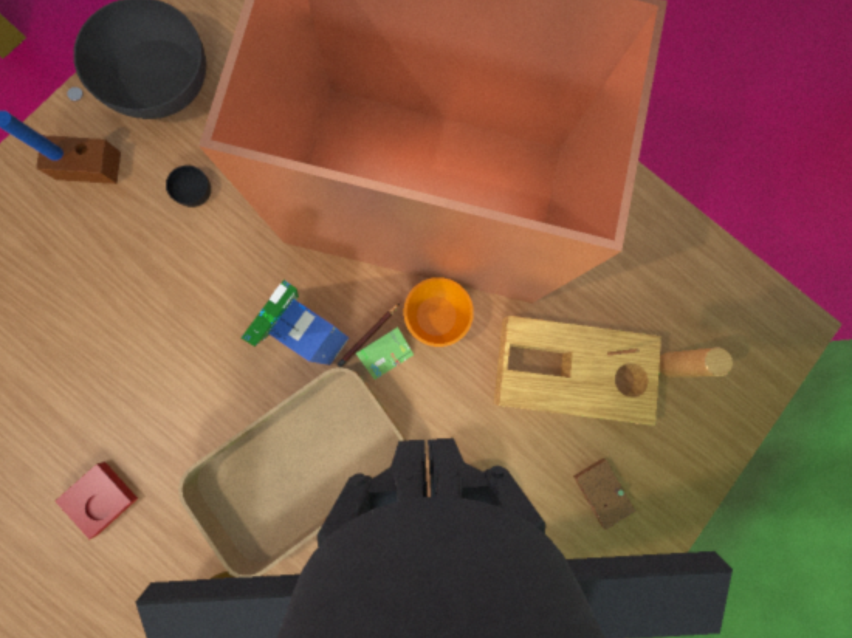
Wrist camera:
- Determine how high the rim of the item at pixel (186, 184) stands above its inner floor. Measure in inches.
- 0.4 inches
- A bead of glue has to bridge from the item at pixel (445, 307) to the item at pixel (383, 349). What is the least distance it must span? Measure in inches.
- 0.4 inches
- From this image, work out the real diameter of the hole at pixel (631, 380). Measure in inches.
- 1.8 inches
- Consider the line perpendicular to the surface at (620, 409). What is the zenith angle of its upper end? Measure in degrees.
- 0°
